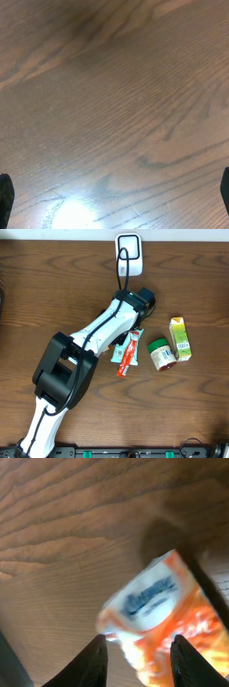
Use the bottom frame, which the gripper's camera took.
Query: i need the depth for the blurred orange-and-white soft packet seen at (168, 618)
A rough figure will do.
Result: About 109 millimetres.
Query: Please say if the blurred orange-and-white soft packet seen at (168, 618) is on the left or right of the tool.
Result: I'd say right.
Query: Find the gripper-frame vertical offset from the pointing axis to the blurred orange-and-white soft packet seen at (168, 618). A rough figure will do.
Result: Around 3 millimetres up, I think.
